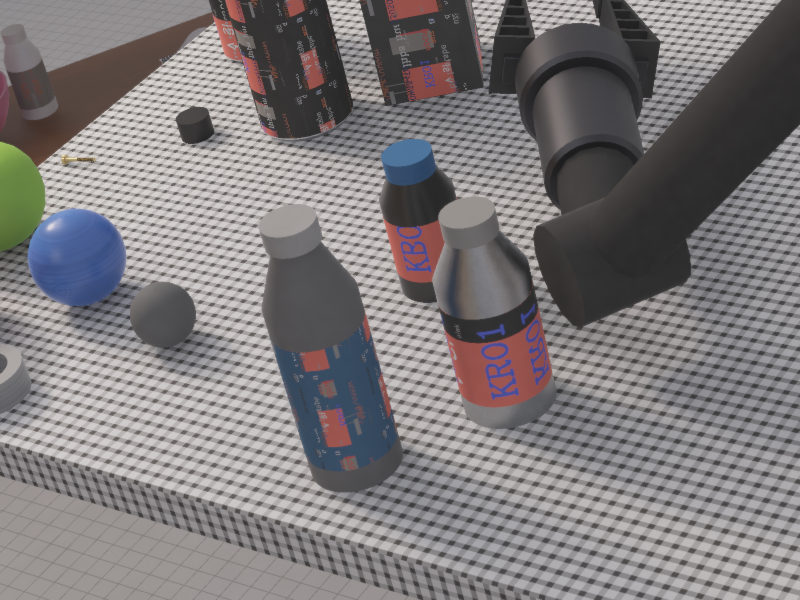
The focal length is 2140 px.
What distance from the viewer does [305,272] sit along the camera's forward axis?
1079 millimetres

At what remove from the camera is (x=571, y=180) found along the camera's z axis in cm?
119.6

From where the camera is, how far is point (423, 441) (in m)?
1.168

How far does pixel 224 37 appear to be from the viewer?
5.181ft

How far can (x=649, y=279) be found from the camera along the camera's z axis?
114.7 centimetres

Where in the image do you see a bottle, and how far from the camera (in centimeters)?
[326, 356], 109.5 centimeters

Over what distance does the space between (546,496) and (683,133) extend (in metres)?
0.204

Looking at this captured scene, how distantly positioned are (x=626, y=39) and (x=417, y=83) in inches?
8.34

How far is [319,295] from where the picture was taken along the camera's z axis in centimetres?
108.2

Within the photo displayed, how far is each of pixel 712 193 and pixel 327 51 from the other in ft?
1.491

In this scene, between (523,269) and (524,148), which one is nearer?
(523,269)

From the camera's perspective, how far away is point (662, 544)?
3.475 feet

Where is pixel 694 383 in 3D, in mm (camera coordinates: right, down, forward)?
(159, 45, 1159)

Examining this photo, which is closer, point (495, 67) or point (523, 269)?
point (523, 269)

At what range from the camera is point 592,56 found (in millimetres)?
1262

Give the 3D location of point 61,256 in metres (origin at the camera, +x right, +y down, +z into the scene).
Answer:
(-0.208, -0.027, 1.317)

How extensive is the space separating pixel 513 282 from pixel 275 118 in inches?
15.43

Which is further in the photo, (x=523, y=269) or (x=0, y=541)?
(x=0, y=541)
